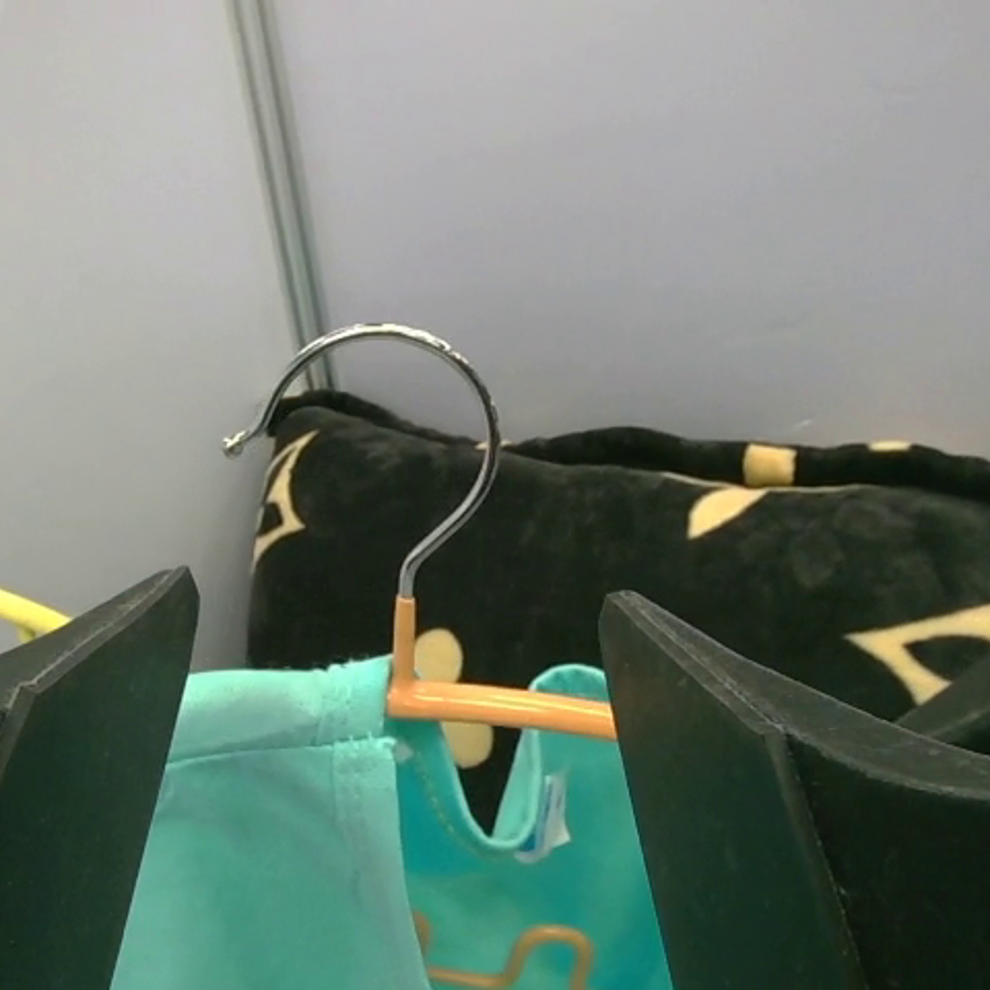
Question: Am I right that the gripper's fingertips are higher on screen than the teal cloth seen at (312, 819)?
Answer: Yes.

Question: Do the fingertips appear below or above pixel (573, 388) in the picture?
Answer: Below.

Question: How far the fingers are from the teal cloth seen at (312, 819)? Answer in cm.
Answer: 6.4 cm.

